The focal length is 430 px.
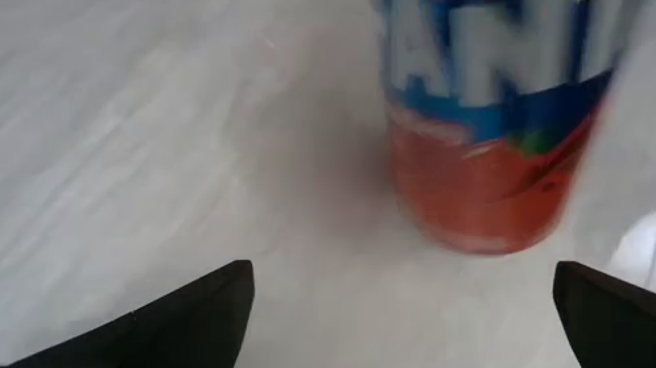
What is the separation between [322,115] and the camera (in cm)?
17.5

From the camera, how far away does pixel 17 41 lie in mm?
145

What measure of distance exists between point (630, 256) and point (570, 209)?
46mm

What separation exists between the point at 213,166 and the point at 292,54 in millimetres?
58

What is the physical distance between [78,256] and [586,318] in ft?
0.46

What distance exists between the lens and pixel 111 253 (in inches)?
5.42

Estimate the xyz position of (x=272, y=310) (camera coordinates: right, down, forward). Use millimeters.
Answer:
(-19, 44, 149)

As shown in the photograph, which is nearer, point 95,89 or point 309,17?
point 95,89

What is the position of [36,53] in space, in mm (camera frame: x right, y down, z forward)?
(-93, -42, 146)

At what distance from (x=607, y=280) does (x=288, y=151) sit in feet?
0.38

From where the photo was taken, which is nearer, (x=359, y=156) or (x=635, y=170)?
(x=359, y=156)

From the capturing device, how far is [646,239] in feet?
0.73

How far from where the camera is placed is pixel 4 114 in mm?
138

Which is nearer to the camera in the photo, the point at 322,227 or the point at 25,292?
the point at 25,292

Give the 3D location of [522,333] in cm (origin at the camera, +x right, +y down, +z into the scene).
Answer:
(8.7, 6.6, 18.1)

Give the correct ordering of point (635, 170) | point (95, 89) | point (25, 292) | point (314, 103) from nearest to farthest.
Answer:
point (25, 292), point (95, 89), point (314, 103), point (635, 170)

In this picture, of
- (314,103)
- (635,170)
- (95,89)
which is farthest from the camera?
(635,170)

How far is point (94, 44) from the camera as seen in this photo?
0.500ft

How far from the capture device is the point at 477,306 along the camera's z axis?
0.579 ft

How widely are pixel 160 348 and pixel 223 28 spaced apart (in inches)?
5.27

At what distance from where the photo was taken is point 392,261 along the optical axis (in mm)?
169

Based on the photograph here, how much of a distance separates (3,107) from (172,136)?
0.05m

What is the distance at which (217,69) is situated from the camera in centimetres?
16.5
